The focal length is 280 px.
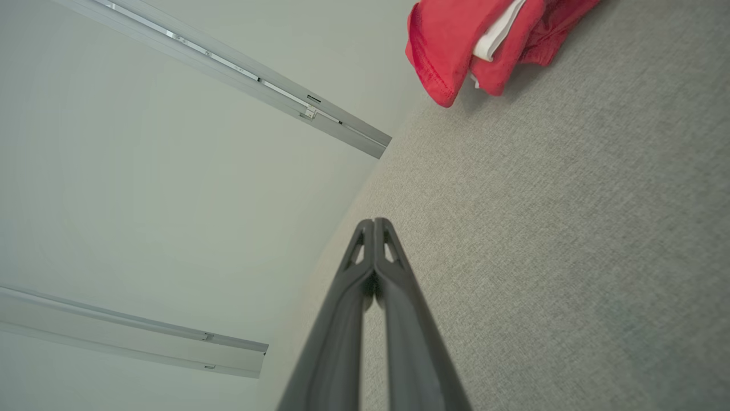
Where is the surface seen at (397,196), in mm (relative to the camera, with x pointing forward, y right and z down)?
(341, 41, -10)

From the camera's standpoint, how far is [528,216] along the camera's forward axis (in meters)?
0.18

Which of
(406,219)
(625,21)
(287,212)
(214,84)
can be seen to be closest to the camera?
(625,21)

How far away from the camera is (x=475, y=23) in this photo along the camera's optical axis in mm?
208

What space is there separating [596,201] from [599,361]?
0.08 metres

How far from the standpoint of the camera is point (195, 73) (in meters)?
0.58

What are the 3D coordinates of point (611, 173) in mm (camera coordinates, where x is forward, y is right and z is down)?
(148, 135, -17)

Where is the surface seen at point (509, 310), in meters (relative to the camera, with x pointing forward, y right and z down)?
(0.171, 0.089, 0.065)

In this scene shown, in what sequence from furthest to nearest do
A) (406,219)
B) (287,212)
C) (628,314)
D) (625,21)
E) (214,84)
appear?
(287,212)
(214,84)
(406,219)
(625,21)
(628,314)

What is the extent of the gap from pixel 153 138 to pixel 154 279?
0.47 metres

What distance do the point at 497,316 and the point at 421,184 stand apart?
15.9 cm

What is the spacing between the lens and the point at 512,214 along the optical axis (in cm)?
19.2

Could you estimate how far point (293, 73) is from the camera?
0.59 metres

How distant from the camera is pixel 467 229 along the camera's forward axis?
0.22 meters

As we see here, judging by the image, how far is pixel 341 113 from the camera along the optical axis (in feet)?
2.13

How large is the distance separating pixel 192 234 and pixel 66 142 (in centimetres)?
35.2

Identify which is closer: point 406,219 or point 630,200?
point 630,200

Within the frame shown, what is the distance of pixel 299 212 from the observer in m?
0.78

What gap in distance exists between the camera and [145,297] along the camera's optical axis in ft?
2.93

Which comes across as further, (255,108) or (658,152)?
(255,108)

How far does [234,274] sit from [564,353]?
91.6 centimetres

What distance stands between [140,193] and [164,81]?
0.30 meters
